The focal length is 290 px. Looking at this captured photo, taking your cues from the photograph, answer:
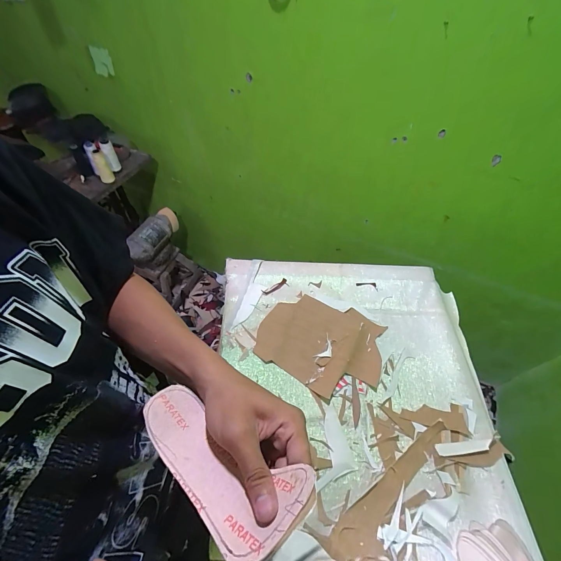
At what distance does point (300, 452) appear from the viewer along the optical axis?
8.95 inches

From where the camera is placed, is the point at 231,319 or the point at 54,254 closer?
the point at 54,254

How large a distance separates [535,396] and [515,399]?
0.391 feet

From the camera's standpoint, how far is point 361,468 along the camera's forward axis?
0.562m

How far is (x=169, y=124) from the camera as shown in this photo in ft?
3.568

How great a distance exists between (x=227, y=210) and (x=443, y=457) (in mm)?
1164

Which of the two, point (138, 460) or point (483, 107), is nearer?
point (138, 460)

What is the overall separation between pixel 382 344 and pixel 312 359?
0.184 m

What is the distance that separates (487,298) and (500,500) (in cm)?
72.0

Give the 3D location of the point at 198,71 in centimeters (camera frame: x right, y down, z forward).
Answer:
(-25.5, -64.5, 89.5)

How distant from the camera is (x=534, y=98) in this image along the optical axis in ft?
2.029

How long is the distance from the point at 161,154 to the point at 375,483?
1308mm

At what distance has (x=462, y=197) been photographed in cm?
85.0

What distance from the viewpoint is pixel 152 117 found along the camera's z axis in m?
1.089

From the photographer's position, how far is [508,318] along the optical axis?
1.078m

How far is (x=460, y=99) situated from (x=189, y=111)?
82.7 centimetres

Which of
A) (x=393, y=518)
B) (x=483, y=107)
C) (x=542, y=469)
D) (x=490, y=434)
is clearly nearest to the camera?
(x=393, y=518)

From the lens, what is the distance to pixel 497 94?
0.634 m

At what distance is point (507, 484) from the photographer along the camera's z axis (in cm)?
56.0

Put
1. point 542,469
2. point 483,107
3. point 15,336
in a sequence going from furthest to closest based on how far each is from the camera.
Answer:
point 542,469, point 483,107, point 15,336

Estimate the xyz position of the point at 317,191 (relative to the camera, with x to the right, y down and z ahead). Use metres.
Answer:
(0.138, -0.329, 1.073)

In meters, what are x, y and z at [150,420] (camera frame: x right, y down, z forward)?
(-0.113, 0.121, 0.251)
